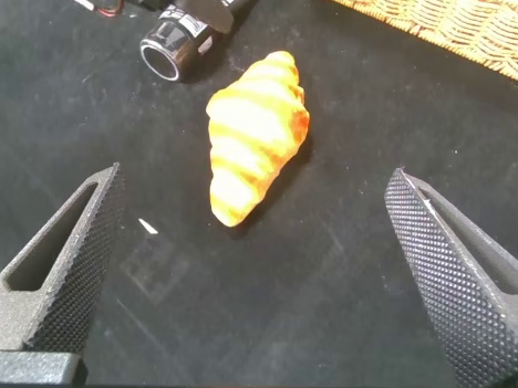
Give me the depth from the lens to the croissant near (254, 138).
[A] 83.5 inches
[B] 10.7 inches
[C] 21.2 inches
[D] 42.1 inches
B

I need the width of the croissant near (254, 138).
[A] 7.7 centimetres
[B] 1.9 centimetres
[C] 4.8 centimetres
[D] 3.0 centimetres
A

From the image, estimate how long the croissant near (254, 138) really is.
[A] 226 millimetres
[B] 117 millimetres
B

